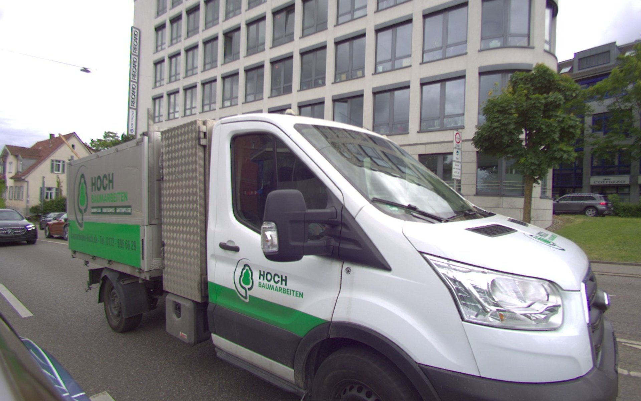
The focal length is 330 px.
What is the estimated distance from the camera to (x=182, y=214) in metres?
3.17

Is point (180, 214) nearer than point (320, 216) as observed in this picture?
No

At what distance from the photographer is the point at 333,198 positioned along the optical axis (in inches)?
117

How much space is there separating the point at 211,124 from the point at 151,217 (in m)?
1.06

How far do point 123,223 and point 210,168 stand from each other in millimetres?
1658

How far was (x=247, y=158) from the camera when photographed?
274 centimetres

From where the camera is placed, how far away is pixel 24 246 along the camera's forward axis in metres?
12.6

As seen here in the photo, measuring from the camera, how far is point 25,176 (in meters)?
43.6

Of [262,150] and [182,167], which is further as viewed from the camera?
[182,167]

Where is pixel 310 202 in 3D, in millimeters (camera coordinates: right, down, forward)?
(-41, 21, 2705)

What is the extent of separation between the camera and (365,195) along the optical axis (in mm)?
3581

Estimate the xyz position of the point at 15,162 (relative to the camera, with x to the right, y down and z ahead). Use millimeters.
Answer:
(-42566, -5082, 47182)

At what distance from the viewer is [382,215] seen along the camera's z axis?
9.45ft

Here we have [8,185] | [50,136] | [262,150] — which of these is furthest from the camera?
[50,136]

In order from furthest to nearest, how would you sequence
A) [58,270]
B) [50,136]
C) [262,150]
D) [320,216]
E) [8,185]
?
[50,136] > [8,185] > [58,270] > [262,150] > [320,216]

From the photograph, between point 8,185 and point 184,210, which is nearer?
point 184,210

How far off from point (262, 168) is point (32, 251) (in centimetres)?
1277

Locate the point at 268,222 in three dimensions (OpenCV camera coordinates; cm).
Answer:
(-54, 26, 388)

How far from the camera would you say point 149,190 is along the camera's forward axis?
3258 mm

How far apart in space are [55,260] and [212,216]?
857 centimetres

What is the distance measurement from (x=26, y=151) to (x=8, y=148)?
2028mm

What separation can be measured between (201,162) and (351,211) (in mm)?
1249

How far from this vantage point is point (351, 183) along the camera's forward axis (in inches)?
144
